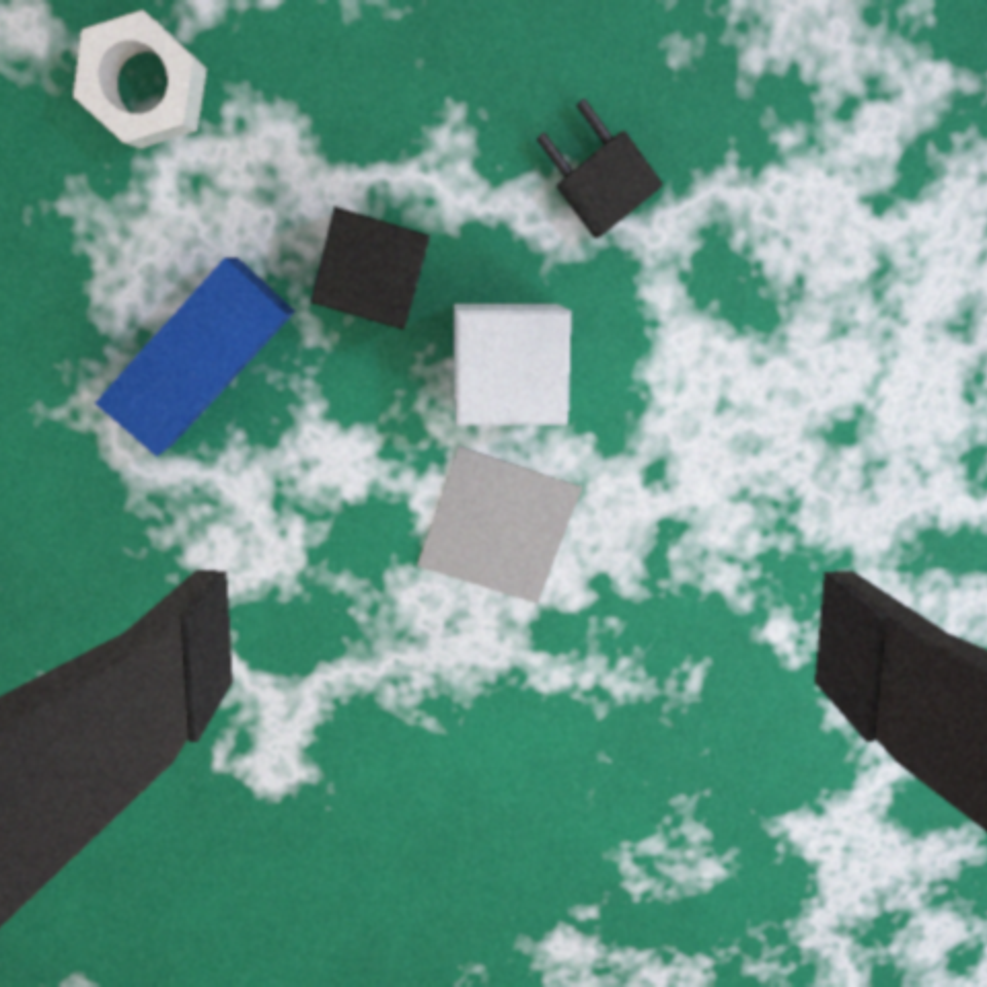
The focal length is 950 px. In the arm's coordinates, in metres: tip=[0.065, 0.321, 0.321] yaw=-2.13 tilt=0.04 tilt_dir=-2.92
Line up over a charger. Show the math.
Charger: at (603, 177)
Spot straight below the gripper: (475, 407)
Gap right in the image ≈ 0.047 m
Gap up in the image ≈ 0.089 m
Image right, in the arm's axes = (cos(yaw), sin(yaw)) = (cos(-2.13), sin(-2.13)) = (-0.531, -0.848)
Image up, in the arm's axes = (-sin(yaw), cos(yaw)) = (0.848, -0.531)
Move = gap right × image right + gap up × image up = 0.047 × (-0.531, -0.848) + 0.089 × (0.848, -0.531) = (0.051, -0.087) m
New position = tip + move = (0.065, 0.321) + (0.051, -0.087) = (0.116, 0.234) m
Distance to move = √(0.051² + (-0.087)²) = 0.101 m
Lined up before moving (within 0.02 m)? 0.101 ≥ 0.02, so no
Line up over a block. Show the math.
Block: at (510, 364)
Spot straight below the gripper: (475, 407)
Gap right in the image ≈ 0.011 m
Gap up in the image ≈ 0.021 m
Image right, in the arm's axes = (cos(yaw), sin(yaw)) = (cos(-2.13), sin(-2.13)) = (-0.531, -0.848)
Image up, in the arm's axes = (-sin(yaw), cos(yaw)) = (0.848, -0.531)
Move = gap right × image right + gap up × image up = 0.011 × (-0.531, -0.848) + 0.021 × (0.848, -0.531) = (0.012, -0.020) m
New position = tip + move = (0.065, 0.321) + (0.012, -0.020) = (0.077, 0.301) m
Distance to move = √(0.012² + (-0.020)²) = 0.023 m
Lined up before moving (within 0.02 m)? 0.023 ≥ 0.02, so no
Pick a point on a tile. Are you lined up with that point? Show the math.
Tile: at (498, 525)
Spot straight below the gripper: (475, 407)
Gap right in the image ≈ 0.010 m
Gap up in the image ≈ -0.050 m
Image right, in the arm's axes = (cos(yaw), sin(yaw)) = (cos(-2.13), sin(-2.13)) = (-0.531, -0.848)
Image up, in the arm's axes = (-sin(yaw), cos(yaw)) = (0.848, -0.531)
Move = gap right × image right + gap up × image up = 0.010 × (-0.531, -0.848) + (-0.050) × (0.848, -0.531) = (-0.048, 0.018) m
New position = tip + move = (0.065, 0.321) + (-0.048, 0.018) = (0.017, 0.339) m
Distance to move = √((-0.048)² + 0.018²) = 0.051 m
Lined up (within 0.02 m)? 0.051 ≥ 0.02, so no
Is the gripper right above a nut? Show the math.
Nut: at (107, 62)
Spot straight below the gripper: (475, 407)
Gap right in the image ≈ -0.132 m
Gap up in the image ≈ 0.126 m
Image right, in the arm's axes = (cos(yaw), sin(yaw)) = (cos(-2.13), sin(-2.13)) = (-0.531, -0.848)
Image up, in the arm's axes = (-sin(yaw), cos(yaw)) = (0.848, -0.531)
Move = gap right × image right + gap up × image up = -0.132 × (-0.531, -0.848) + 0.126 × (0.848, -0.531) = (0.177, 0.045) m
New position = tip + move = (0.065, 0.321) + (0.177, 0.045) = (0.242, 0.366) m
Distance to move = √(0.177² + 0.045²) = 0.183 m
Lined up (within 0.02 m)? 0.183 ≥ 0.02, so no
